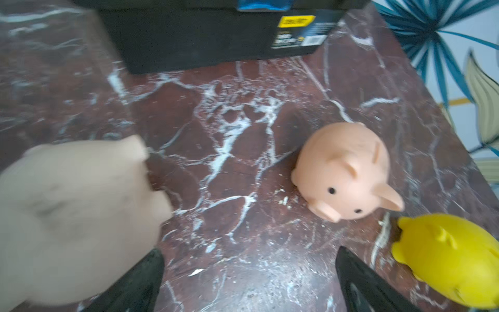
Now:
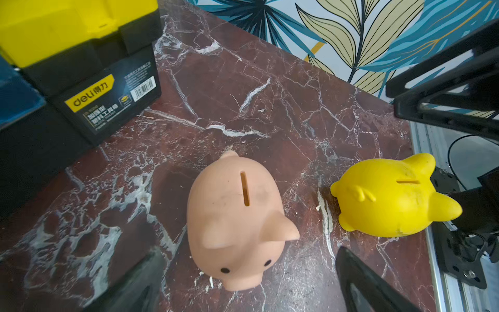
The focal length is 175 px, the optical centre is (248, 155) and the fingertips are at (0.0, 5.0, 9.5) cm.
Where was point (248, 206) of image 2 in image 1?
[374, 164]
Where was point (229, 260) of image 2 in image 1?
[340, 186]
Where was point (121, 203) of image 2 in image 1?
[257, 107]
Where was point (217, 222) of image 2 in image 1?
[354, 156]
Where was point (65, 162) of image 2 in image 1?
[242, 56]
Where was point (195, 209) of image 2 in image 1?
[328, 141]
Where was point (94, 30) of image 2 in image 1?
out of view
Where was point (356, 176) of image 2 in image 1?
[444, 222]
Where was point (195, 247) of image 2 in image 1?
[315, 164]
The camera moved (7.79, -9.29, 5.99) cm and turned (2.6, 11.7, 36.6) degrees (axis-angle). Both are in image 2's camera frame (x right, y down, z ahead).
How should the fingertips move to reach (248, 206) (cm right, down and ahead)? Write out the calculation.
Match in image 1: (374, 164)
Lens distortion: small
With the camera's turn undone = (374, 164) rotated by (-2.6, -11.7, -36.6) degrees = (313, 112)
Parallax in y = 112 − 206 = -94 px
Pixels from centre = 112 − 155 = -43 px
Depth = (focal length × move down − pixels from centre × move ahead) ÷ parallax = (175 × (-9.29) − (-43) × 5.99) ÷ (-94) = (-1625.75 − (-257.57)) ÷ (-94) = -1368.18 ÷ (-94) = 14.6 cm
Right of the camera ≈ 0.0 cm
Down from the camera ≈ 3.9 cm
From the fingertips = (right, down, depth) − fingertips = (0.0, 3.9, 14.6) − (0.0, 5.0, 9.5) = (0.0, -1.1, 5.1) cm
If I closed now, would that point be between the fingertips? no
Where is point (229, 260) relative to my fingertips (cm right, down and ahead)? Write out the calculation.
Match in image 1: (340, 186)
Lens distortion: small
With the camera's turn undone = (340, 186) rotated by (-2.6, -11.7, -36.6) degrees = (303, 145)
Parallax in y = 145 − 260 = -115 px
Pixels from centre = 145 − 155 = -10 px
Depth = (focal length × move down − pixels from centre × move ahead) ÷ parallax = (175 × (-9.29) − (-10) × 5.99) ÷ (-115) = (-1625.75 − (-59.9)) ÷ (-115) = -1565.85 ÷ (-115) = 13.6 cm
Right of the camera ≈ -1.5 cm
Down from the camera ≈ 7.6 cm
From the fingertips = (right, down, depth) − fingertips = (-1.5, 7.6, 13.6) − (0.0, 5.0, 9.5) = (-1.5, 2.6, 4.1) cm
If I closed now, would that point be between the fingertips? no
